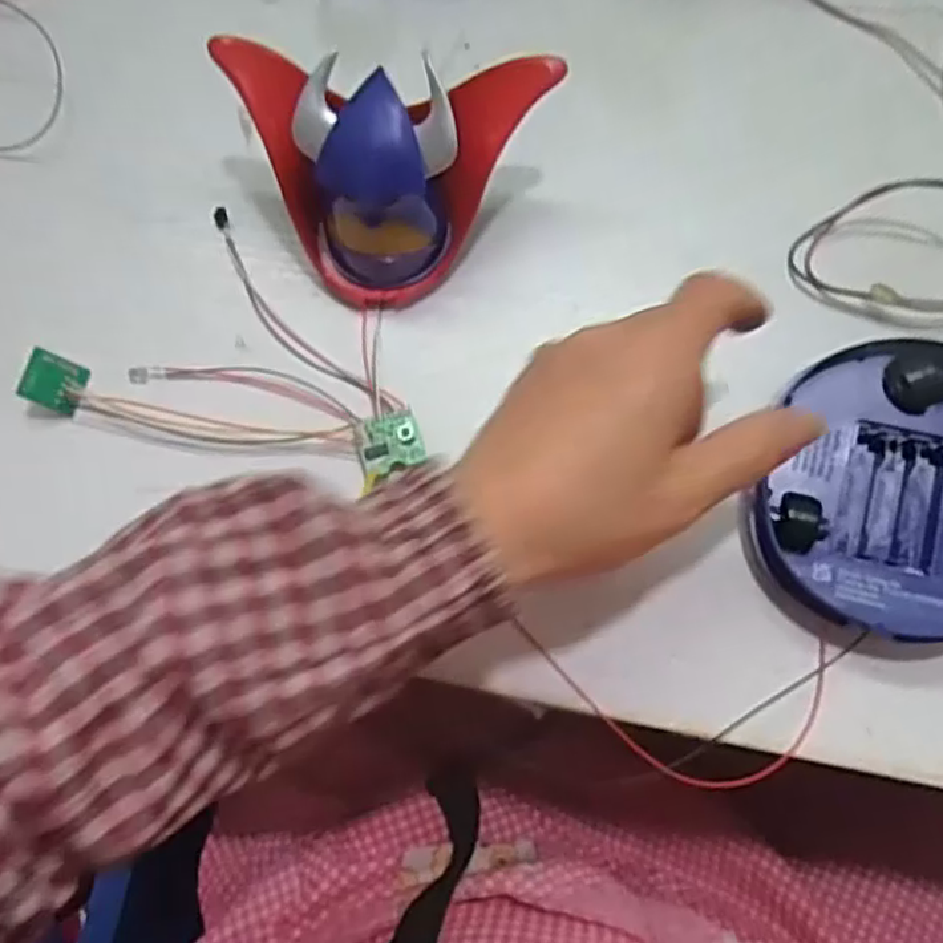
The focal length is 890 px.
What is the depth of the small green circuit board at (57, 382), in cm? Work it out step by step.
Edges: (27, 360), (87, 386)
True span: about 2.7 cm
Span in the image = sqrt((87 - 27)^2 + (386 - 360)^2) = 65 px
Distance = focal length * true span / span in the image = 890 * 2.7 / 65 = 37.0 cm
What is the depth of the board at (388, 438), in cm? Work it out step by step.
Edges: (358, 451), (420, 433)
True span: about 2.6 cm
Span in the image = sqrt((420 - 358)^2 + (451 - 433)^2) = 65 px
Distance = focal length * true span / span in the image = 890 * 2.6 / 65 = 35.6 cm
